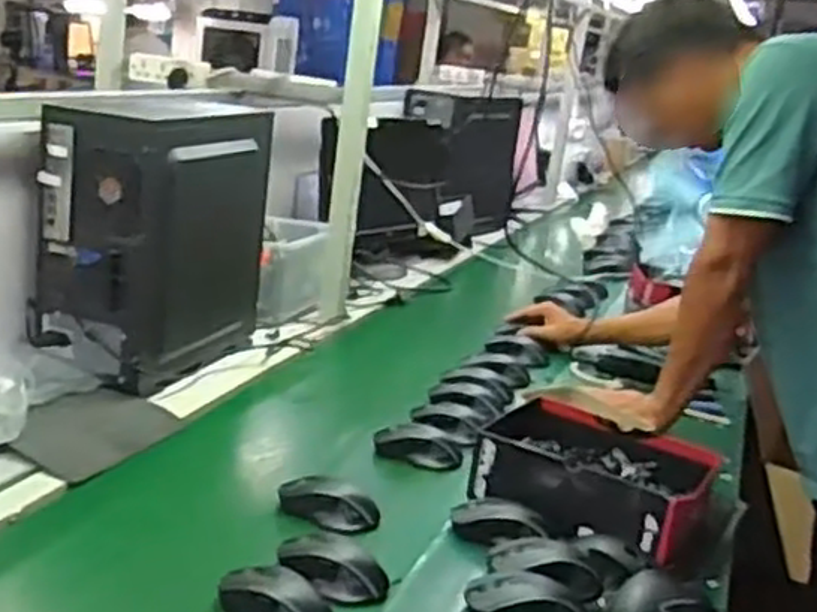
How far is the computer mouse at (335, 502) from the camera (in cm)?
115.1
